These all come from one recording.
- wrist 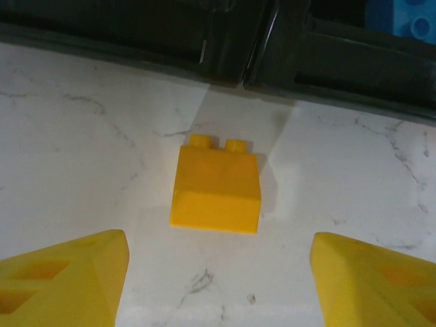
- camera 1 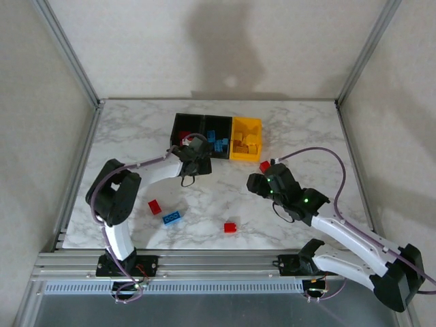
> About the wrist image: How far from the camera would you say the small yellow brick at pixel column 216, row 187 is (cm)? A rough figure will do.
10
